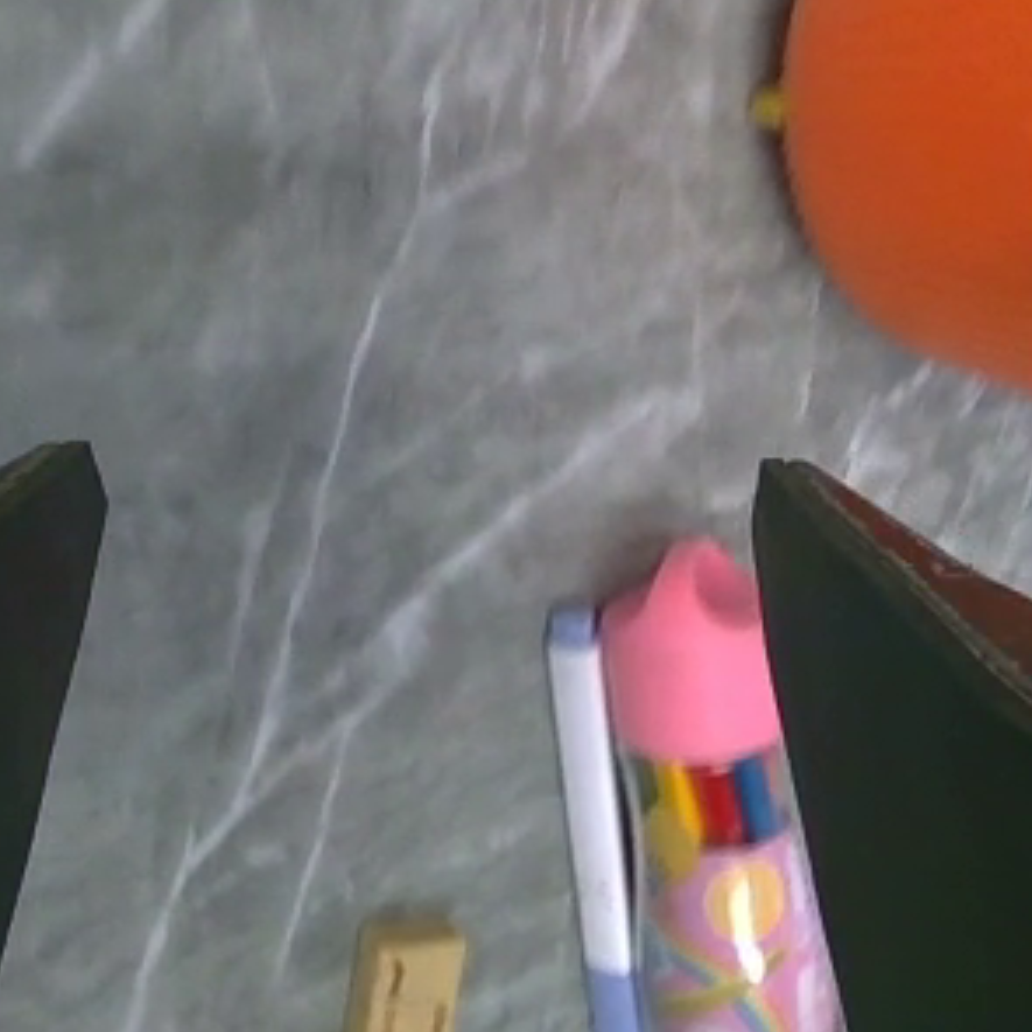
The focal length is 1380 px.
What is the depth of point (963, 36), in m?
0.265
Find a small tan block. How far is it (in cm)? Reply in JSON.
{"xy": [407, 967], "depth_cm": 30.2}
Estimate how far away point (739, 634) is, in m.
0.300
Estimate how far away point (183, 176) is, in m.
0.269
